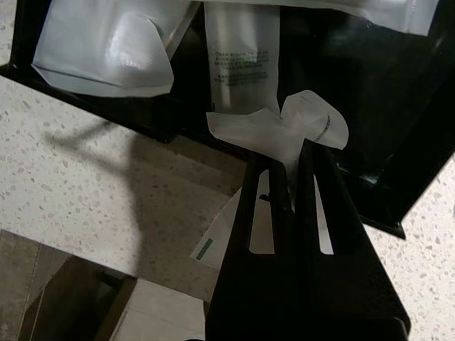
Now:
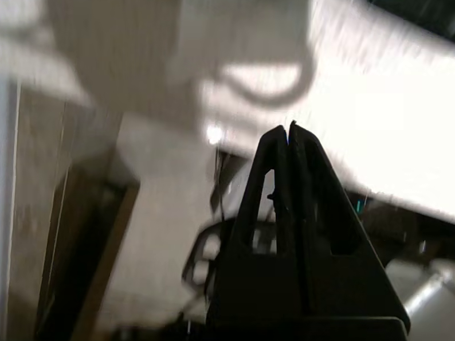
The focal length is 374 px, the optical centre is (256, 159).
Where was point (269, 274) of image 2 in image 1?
on the gripper
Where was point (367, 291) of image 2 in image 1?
on the gripper
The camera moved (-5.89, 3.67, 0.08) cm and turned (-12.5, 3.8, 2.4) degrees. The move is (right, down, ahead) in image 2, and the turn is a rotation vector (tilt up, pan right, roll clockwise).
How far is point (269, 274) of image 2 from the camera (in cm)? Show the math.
Same point in image 1: it moves with the camera, so can't triangulate
Estimated depth ≈ 7.8 cm
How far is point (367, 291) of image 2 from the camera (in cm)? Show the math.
Same point in image 1: it moves with the camera, so can't triangulate
Estimated depth ≈ 7.4 cm
